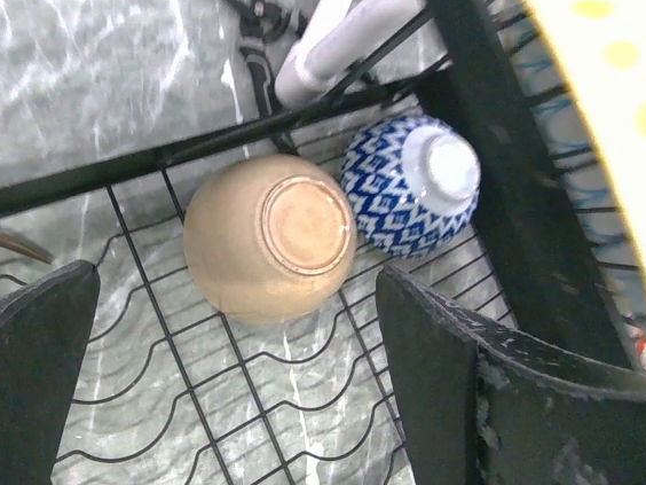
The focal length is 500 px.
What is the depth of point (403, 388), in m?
0.122
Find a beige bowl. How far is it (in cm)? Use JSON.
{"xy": [268, 235], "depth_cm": 27.7}
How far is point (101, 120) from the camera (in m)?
0.344
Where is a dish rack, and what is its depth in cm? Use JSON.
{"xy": [187, 415], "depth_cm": 32.4}
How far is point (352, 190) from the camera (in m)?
0.369
